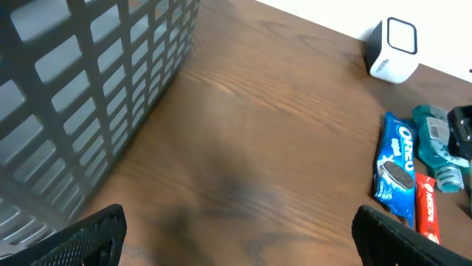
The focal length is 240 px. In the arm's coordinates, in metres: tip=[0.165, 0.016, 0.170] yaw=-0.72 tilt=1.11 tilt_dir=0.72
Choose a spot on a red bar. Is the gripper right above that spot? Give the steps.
Red bar: at (427, 210)
Where the gripper would land: below the image
Gap right in the image ≈ 0.318 m
Gap up in the image ≈ 0.083 m
Image right, in the arm's axes = (cos(yaw), sin(yaw)) = (cos(-0.72), sin(-0.72)) = (0.752, -0.659)
Image up, in the arm's axes = (-sin(yaw), cos(yaw)) = (0.659, 0.752)
Move = gap right * image right + gap up * image up = 0.318 * (0.752, -0.659) + 0.083 * (0.659, 0.752) = (0.294, -0.147) m
Goal = tip + move = (0.165, 0.016) + (0.294, -0.147) = (0.459, -0.131) m
Length of the move = sqrt(0.294^2 + (-0.147)^2) = 0.329 m
Lined up (within 0.02 m)? 0.329 >= 0.02, so no
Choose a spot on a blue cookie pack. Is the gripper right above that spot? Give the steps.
Blue cookie pack: at (394, 164)
Where the gripper would land: below the image
Gap right in the image ≈ 0.285 m
Gap up in the image ≈ 0.148 m
Image right, in the arm's axes = (cos(yaw), sin(yaw)) = (cos(-0.72), sin(-0.72)) = (0.752, -0.659)
Image up, in the arm's axes = (-sin(yaw), cos(yaw)) = (0.659, 0.752)
Move = gap right * image right + gap up * image up = 0.285 * (0.752, -0.659) + 0.148 * (0.659, 0.752) = (0.312, -0.077) m
Goal = tip + move = (0.165, 0.016) + (0.312, -0.077) = (0.477, -0.061) m
Length of the move = sqrt(0.312^2 + (-0.077)^2) = 0.321 m
Lined up (within 0.02 m)? 0.321 >= 0.02, so no
